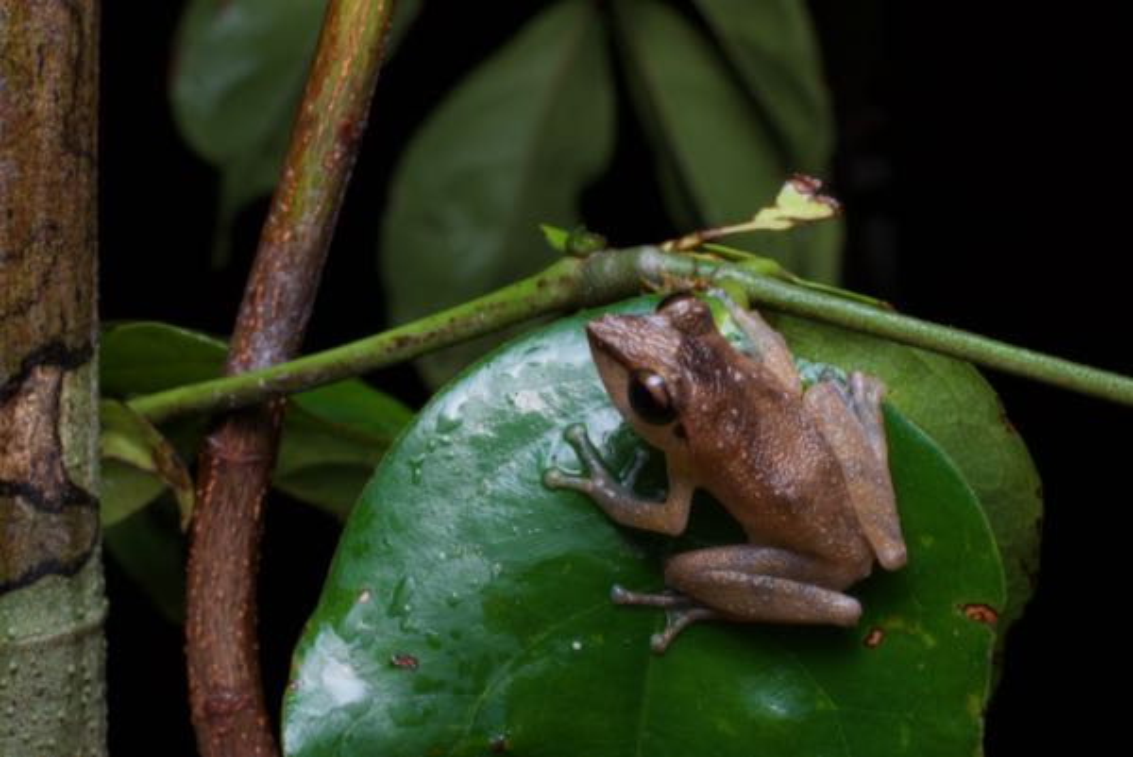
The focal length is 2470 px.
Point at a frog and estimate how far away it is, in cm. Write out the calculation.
Position in the image: (744, 467)
Edges: (616, 316), (862, 610)
Apparent size = sqrt((862 - 616)^2 + (610 - 316)^2) = 383 px
True size: about 3.5 cm
Depth = focal length * true size / apparent size = 2470 * 3.5 / 383 = 22.6 cm
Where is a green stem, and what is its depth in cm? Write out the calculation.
Position in the image: (374, 348)
Edges: (133, 408), (578, 287)
Apparent size = sqrt((578 - 133)^2 + (408 - 287)^2) = 461 px
True size: about 4.0 cm
Depth = focal length * true size / apparent size = 2470 * 4.0 / 461 = 21.4 cm
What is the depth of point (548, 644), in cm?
20.7
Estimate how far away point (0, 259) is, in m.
0.192
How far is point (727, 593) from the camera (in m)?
0.209
